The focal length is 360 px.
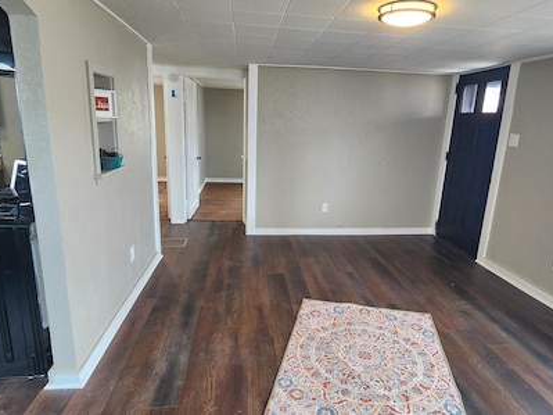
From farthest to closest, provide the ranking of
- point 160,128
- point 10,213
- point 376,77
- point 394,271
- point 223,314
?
point 160,128 > point 376,77 > point 394,271 > point 223,314 > point 10,213

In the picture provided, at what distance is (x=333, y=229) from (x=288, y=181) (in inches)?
36.2

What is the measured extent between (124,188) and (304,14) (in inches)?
71.2

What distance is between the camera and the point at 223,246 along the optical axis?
430cm

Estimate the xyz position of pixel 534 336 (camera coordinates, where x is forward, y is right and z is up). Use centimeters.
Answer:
(255, 190, -95)

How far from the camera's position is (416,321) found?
2730mm

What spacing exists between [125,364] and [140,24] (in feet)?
7.61

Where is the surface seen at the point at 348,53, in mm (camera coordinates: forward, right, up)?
(3363, 689, 1462)

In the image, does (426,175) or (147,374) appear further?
(426,175)

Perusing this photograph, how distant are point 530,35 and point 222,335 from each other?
118 inches

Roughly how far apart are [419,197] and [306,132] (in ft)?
5.96

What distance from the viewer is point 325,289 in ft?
10.7

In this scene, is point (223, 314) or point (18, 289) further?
point (223, 314)

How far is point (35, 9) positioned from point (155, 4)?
0.76 metres

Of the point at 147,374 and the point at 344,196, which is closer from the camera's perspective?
the point at 147,374

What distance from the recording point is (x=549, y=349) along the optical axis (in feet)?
7.90

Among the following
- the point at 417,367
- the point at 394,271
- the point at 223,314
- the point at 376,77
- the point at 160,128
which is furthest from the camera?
the point at 160,128

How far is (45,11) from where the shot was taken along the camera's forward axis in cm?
164

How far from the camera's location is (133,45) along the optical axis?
9.58 ft

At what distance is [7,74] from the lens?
1.94 meters

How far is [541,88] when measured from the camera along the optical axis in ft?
10.3

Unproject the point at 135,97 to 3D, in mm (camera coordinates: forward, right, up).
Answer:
(3014, -1174, 912)

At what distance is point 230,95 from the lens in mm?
8085
